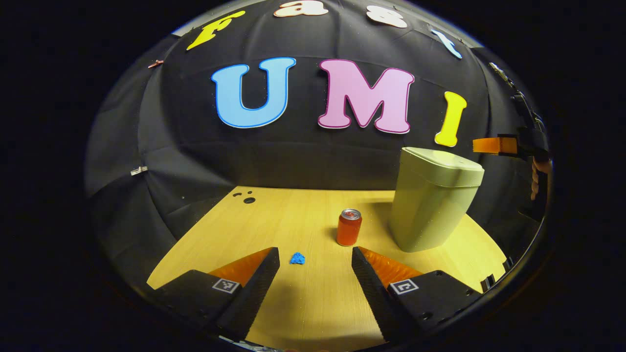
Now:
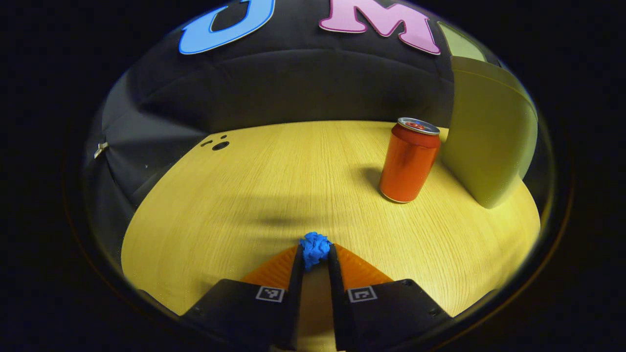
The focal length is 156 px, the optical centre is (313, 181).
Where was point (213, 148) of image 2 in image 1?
[243, 201]
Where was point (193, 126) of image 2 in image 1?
[226, 178]
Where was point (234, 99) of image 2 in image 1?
[260, 168]
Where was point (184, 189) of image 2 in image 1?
[229, 227]
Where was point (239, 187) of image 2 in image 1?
[267, 231]
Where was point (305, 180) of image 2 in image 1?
[300, 231]
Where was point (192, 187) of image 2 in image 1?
[236, 227]
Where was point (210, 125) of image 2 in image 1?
[238, 180]
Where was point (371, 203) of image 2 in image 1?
[330, 244]
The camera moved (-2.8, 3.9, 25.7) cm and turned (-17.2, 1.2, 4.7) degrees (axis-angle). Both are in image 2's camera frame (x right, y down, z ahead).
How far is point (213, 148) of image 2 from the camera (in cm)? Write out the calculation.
Match in image 1: (243, 201)
Lens distortion: too large to triangulate
Depth by eye ≈ 37.0 cm
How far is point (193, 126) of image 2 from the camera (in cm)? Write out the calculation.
Match in image 1: (226, 178)
Lens distortion: too large to triangulate
Depth by eye ≈ 41.0 cm
